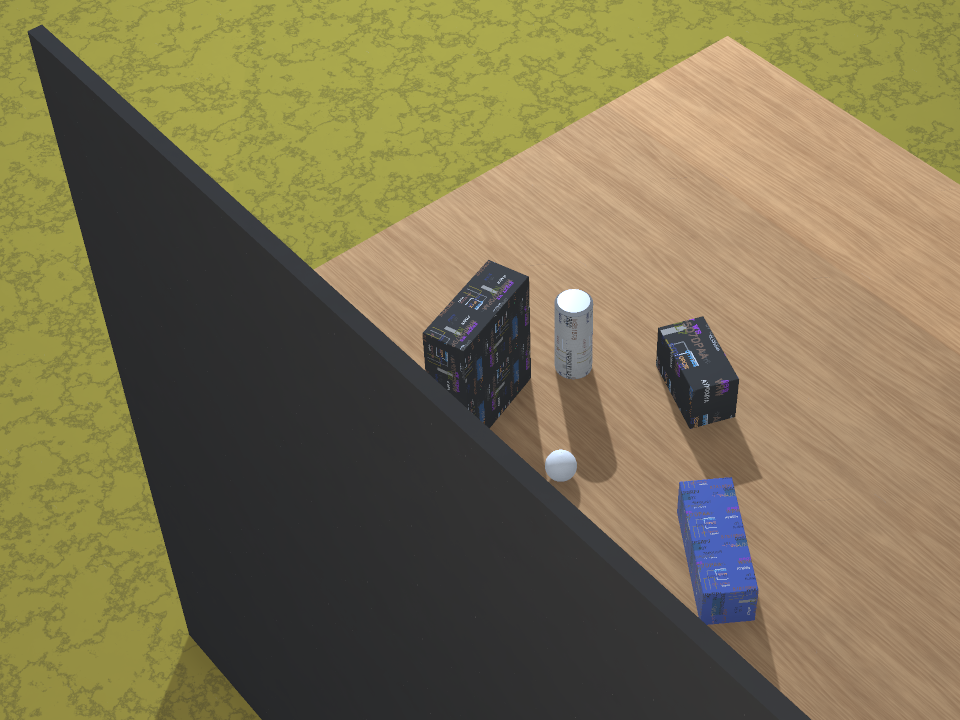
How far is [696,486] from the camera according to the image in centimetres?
230.2

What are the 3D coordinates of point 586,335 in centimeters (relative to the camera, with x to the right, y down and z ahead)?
(14.7, -3.4, 246.3)

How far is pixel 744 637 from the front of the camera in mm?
2219

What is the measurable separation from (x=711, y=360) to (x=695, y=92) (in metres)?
0.68

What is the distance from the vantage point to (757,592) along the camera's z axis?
2.19m

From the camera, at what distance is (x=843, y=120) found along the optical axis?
289.0 centimetres

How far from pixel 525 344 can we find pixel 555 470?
19.4cm

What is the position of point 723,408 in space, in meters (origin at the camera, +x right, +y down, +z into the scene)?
(0.332, 0.066, 2.444)

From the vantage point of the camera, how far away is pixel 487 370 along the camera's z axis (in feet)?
7.81

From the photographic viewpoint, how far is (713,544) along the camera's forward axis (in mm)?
2238

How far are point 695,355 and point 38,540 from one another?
135.9 centimetres

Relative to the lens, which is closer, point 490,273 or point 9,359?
point 490,273

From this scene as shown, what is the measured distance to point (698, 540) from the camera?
2.24 metres

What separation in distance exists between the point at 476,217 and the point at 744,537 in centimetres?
76.0

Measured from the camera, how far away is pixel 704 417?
96.24 inches

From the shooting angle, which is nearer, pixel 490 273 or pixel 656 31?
pixel 490 273

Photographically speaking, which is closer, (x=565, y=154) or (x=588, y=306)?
(x=588, y=306)

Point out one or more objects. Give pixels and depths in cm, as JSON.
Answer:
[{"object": "ball", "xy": [560, 465], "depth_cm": 236.8}]
